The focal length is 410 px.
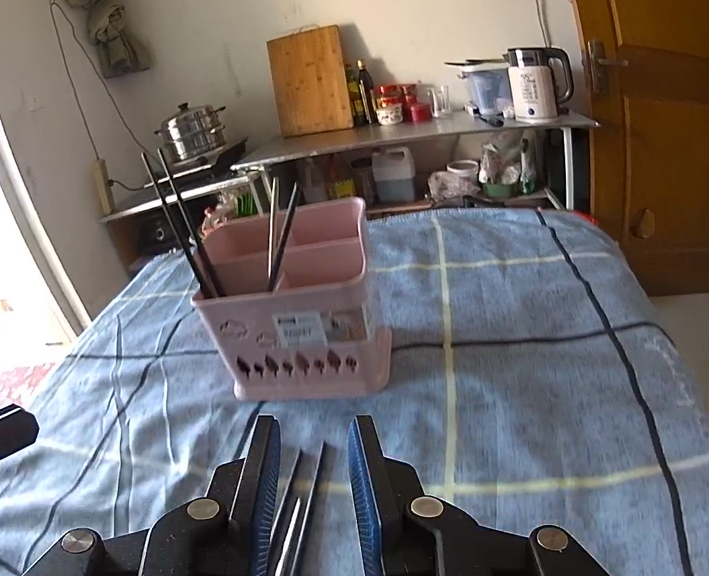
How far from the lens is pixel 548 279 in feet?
1.428

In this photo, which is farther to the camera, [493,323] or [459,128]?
[459,128]

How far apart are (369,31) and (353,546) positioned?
66.65 inches

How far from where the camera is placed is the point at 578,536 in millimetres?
194

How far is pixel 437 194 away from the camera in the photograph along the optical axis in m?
1.563

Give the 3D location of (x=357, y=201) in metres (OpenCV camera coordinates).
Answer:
(0.003, -0.075, 0.356)

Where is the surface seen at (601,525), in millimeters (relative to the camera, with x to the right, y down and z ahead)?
(161, 142, 194)

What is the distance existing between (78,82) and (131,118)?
0.350m

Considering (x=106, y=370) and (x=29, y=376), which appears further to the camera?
(x=29, y=376)

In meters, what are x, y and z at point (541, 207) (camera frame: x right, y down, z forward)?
(0.749, -0.331, 1.519)

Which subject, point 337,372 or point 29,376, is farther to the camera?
point 29,376

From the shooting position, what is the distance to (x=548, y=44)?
1.318 m

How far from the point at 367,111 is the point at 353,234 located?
1.342 meters

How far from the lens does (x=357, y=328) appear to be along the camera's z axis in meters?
0.318

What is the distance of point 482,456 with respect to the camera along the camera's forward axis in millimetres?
266

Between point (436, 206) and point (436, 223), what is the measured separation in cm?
92.4

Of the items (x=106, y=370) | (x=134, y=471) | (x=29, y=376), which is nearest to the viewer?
(x=134, y=471)

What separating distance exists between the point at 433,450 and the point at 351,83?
5.078 feet

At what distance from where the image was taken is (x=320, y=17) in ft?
4.657

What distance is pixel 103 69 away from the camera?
4.667ft

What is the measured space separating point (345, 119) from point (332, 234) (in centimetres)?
132.7

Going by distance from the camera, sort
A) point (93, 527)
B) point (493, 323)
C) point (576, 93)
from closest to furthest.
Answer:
point (93, 527) < point (493, 323) < point (576, 93)

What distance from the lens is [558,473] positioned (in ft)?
0.776
